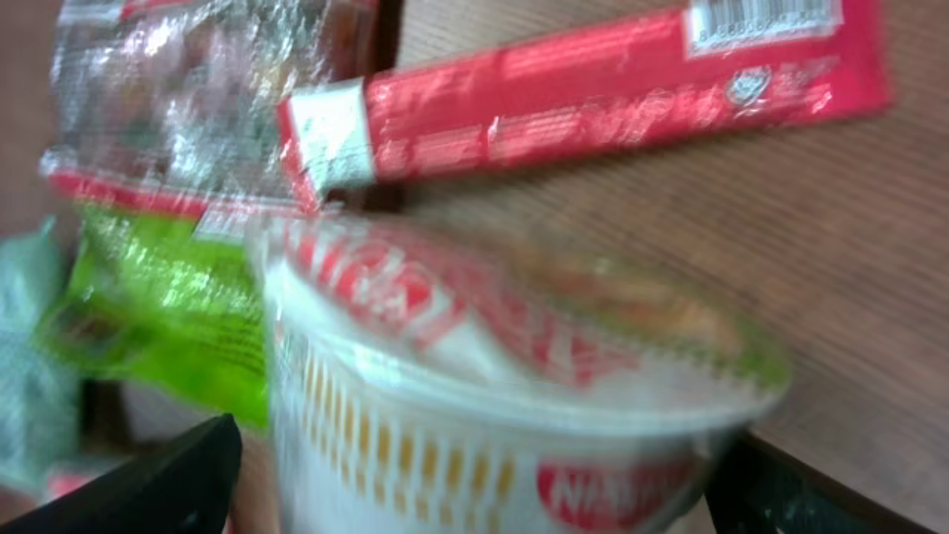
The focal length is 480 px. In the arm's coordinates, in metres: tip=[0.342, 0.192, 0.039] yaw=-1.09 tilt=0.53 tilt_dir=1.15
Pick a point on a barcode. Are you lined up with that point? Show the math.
Barcode: at (730, 22)
Going straight down, the gripper lands at: (469, 441)
Error right in the picture: about 0.051 m
Error up in the picture: about 0.091 m
Picture right, in the arm's axes = (cos(yaw), sin(yaw)) = (cos(-1.09), sin(-1.09)) = (0.462, -0.887)
Picture up, in the arm's axes = (-sin(yaw), cos(yaw)) = (0.887, 0.462)
Move = error right * picture right + error up * picture up = 0.051 * (0.462, -0.887) + 0.091 * (0.887, 0.462) = (0.104, -0.003) m
Goal = tip + move = (0.342, 0.192) + (0.104, -0.003) = (0.446, 0.189) m
Distance to move = sqrt(0.104^2 + (-0.003)^2) = 0.104 m
Lined up (within 0.02 m)? 0.104 >= 0.02, so no
